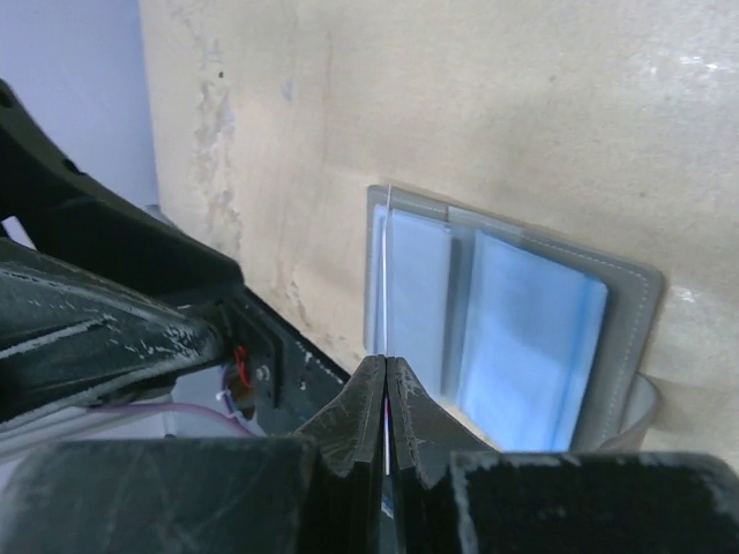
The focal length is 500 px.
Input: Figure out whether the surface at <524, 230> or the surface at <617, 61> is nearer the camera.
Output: surface at <617, 61>
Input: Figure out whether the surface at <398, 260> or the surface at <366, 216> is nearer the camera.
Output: surface at <398, 260>
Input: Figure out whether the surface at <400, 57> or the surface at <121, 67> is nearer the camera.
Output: surface at <400, 57>
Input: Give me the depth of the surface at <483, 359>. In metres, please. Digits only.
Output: 0.23
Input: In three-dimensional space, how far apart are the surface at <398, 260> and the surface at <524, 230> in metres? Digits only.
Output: 0.07
